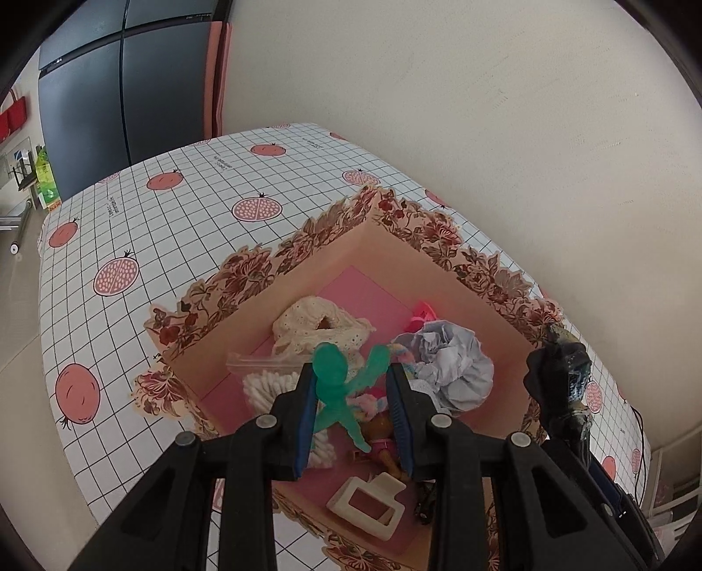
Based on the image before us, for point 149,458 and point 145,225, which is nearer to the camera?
point 149,458

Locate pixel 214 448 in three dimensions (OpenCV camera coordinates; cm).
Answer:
(-4.2, 4.5, 6.7)

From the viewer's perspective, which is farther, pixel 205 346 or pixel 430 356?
pixel 430 356

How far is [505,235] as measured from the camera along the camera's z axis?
19.00 inches

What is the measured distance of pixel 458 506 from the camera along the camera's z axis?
0.045 m

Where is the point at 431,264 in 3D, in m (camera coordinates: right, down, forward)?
(0.079, -0.037, 0.251)

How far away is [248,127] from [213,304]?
1179 millimetres

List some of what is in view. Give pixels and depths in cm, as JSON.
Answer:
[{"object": "green toy", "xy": [336, 387], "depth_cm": 11.2}, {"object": "box", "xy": [439, 245], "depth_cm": 23.5}]

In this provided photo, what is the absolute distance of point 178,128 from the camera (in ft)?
3.018

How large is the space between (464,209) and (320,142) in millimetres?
357

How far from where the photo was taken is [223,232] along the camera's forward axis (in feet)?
1.013

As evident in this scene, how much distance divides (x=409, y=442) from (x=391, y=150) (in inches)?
25.80

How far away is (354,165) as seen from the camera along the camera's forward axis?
49.3cm

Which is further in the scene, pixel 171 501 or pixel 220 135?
pixel 220 135

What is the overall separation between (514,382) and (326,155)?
0.517 metres

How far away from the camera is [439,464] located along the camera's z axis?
0.212ft

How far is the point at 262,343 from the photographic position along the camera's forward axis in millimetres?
232

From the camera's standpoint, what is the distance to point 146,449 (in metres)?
0.152
